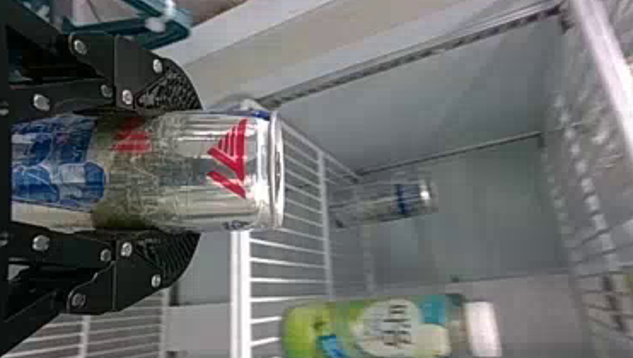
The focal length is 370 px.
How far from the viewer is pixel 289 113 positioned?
40.7 centimetres

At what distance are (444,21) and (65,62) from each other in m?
0.264

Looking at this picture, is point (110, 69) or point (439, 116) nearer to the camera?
point (110, 69)

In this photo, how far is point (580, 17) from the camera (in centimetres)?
23.1

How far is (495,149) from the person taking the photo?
552 mm

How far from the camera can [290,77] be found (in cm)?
34.8

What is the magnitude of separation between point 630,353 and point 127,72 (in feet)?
1.429

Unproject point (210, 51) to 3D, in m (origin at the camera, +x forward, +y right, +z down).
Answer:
(0.310, -0.089, -0.107)

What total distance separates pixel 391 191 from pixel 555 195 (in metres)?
0.234

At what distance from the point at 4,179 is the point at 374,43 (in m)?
0.280

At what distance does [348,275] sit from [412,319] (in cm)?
27.6

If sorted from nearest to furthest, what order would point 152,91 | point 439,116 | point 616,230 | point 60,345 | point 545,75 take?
point 152,91 < point 616,230 < point 545,75 < point 439,116 < point 60,345

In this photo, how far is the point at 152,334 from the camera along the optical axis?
72.3cm

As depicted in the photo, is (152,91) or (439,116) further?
(439,116)

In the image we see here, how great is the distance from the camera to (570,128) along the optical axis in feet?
1.129

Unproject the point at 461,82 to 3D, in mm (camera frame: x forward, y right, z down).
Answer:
(373, 148, -99)

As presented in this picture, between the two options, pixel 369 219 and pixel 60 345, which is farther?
pixel 60 345

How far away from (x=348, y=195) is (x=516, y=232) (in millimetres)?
258

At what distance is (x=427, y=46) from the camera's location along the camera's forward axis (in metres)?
0.313

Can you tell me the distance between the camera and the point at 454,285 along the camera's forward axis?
53.7 centimetres

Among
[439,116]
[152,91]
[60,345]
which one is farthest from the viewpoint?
[60,345]

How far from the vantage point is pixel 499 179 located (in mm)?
548

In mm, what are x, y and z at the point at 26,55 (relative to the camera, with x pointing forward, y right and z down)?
(108, -85, -36)
